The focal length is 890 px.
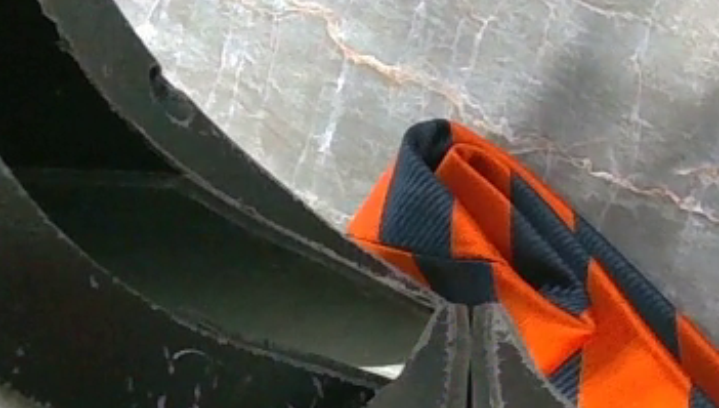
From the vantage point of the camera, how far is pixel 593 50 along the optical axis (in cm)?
18.0

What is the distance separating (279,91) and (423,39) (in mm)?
47

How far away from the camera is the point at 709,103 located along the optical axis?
0.164m

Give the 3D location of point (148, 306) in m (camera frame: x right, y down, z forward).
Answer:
(-0.023, 0.012, 0.103)

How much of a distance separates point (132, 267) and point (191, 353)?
3.1 cm

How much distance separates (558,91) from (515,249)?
0.037 m

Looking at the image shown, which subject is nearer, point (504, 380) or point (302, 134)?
point (504, 380)

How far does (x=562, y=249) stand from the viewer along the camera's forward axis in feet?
0.569

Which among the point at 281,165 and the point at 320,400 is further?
the point at 281,165

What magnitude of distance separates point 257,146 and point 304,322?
3.85 inches

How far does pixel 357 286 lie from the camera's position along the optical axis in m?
0.148

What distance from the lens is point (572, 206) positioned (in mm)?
183

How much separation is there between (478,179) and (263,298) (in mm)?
54

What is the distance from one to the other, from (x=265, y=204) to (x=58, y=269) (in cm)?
5.2

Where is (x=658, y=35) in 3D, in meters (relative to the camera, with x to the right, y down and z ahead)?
(0.060, -0.034, 0.171)

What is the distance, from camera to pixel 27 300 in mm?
80

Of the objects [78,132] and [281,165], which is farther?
[281,165]

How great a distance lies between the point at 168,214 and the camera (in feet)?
0.412

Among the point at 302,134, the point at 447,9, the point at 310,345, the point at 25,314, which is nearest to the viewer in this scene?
the point at 25,314

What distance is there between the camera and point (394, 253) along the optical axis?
0.175 m

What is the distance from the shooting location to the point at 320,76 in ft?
0.751

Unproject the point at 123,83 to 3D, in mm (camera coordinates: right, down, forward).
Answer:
(-29, -15, 116)

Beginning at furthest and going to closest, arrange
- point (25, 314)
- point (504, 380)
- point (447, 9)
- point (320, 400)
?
point (447, 9) > point (320, 400) > point (504, 380) > point (25, 314)
